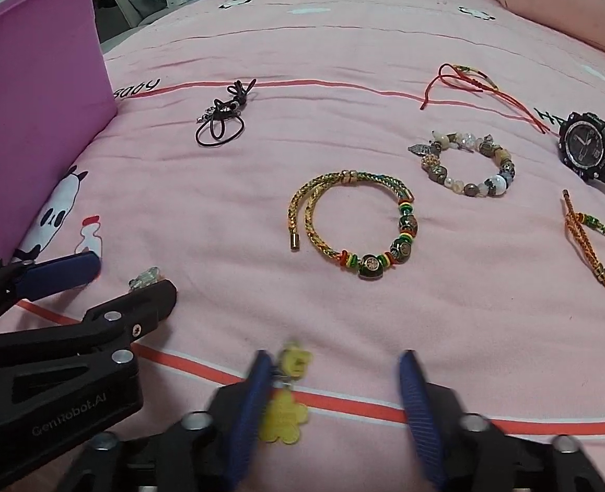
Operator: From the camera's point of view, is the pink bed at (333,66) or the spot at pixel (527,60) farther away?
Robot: It's the spot at pixel (527,60).
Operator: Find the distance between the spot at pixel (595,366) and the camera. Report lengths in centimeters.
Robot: Close to 8.7 cm.
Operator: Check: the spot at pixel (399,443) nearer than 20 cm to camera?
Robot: Yes.
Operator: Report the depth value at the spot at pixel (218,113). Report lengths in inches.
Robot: The camera is 9.2 in from the spot at pixel (218,113).
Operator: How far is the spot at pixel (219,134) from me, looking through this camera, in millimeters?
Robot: The depth is 216 mm.
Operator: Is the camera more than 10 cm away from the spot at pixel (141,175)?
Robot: Yes.
